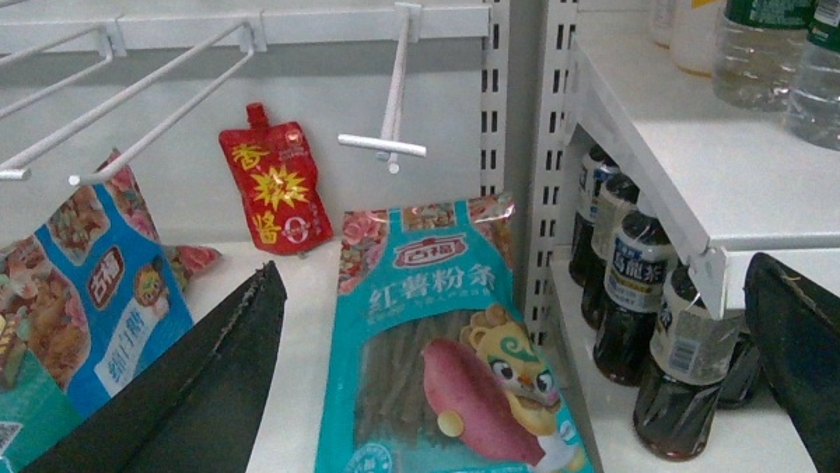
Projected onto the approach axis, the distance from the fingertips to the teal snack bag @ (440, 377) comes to 22 cm.
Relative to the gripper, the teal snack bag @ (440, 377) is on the left.
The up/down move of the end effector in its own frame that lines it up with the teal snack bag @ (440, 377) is 30 cm down.
